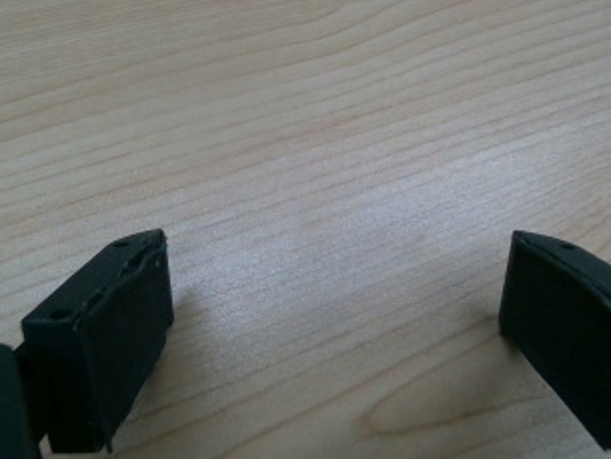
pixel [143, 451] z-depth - 9.1 cm
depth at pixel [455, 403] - 9.7 cm
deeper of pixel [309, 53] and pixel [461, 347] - Pixel [309, 53]
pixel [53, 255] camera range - 11.1 cm
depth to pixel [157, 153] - 12.7 cm
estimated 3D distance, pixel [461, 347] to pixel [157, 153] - 9.8 cm
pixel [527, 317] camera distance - 8.4 cm
